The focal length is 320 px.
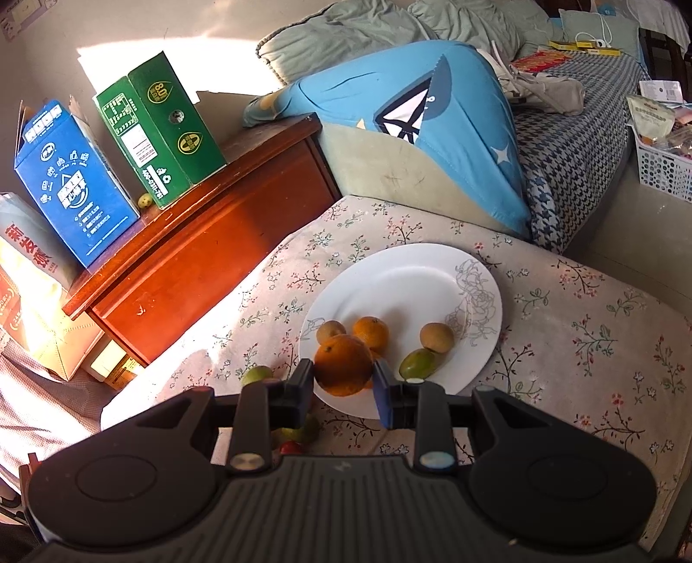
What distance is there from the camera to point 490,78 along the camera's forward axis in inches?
9.22

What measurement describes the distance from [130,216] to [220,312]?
23.1 cm

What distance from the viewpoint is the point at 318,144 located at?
0.506m

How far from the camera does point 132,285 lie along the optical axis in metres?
0.403

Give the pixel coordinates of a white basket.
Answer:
[661,165]

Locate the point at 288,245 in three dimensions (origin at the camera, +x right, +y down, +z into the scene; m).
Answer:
(-0.083, -0.073, 0.503)

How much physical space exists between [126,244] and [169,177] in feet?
0.354

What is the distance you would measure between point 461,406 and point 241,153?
45.6cm

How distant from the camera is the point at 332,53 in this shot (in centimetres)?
60.0

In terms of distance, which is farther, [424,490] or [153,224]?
[153,224]

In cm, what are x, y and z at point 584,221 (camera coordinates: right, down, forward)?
(49.1, -13.9, 50.2)

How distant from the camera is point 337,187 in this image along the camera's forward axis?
21.88 inches

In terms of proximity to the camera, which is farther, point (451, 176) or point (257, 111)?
point (257, 111)

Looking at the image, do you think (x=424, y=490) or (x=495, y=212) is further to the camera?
(x=495, y=212)

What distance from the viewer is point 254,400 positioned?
83 mm

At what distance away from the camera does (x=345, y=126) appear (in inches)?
16.52

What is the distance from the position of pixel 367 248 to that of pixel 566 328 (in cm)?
26.3

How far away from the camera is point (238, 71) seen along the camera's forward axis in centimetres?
68.0

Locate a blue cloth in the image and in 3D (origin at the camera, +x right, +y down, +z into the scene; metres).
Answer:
[411,130], at (0.079, -0.180, 0.325)
